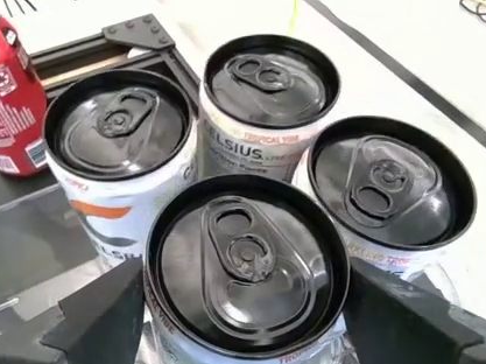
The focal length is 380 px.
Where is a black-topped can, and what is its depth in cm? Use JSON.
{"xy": [386, 179], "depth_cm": 12.7}
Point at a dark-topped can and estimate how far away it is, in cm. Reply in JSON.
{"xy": [119, 119], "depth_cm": 14.2}
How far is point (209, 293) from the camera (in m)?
0.099
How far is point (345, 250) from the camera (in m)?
0.101
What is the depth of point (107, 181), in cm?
12.9
